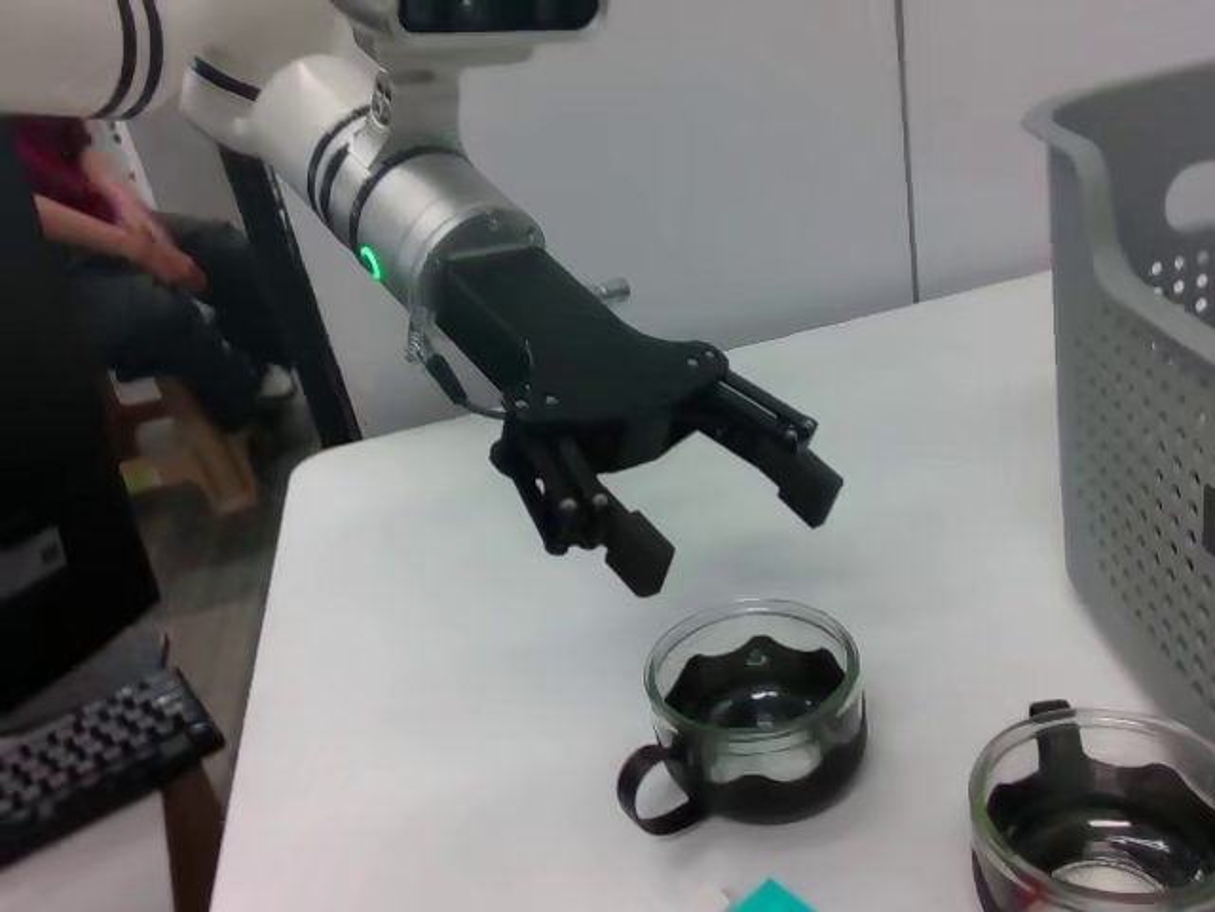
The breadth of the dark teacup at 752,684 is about 0.07 metres.
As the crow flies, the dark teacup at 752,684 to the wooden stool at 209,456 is 1.96 metres.
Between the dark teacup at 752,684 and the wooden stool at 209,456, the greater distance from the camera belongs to the wooden stool.
